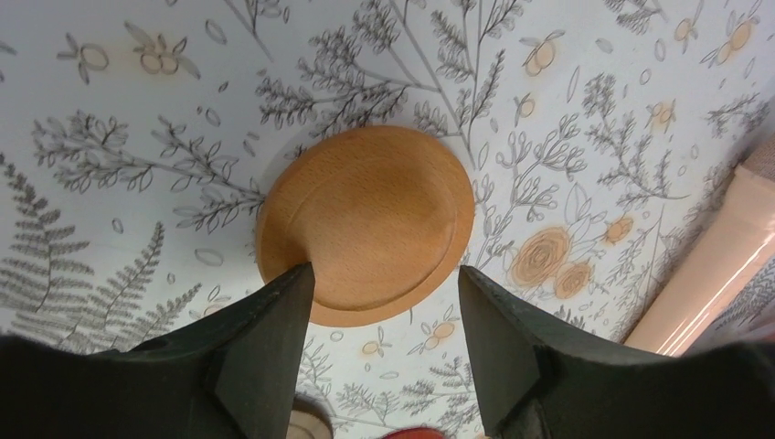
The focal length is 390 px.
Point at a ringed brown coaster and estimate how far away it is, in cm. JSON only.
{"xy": [366, 212], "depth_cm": 14.4}
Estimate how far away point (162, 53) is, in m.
0.105
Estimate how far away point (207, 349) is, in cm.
6.8
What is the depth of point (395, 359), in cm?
21.0
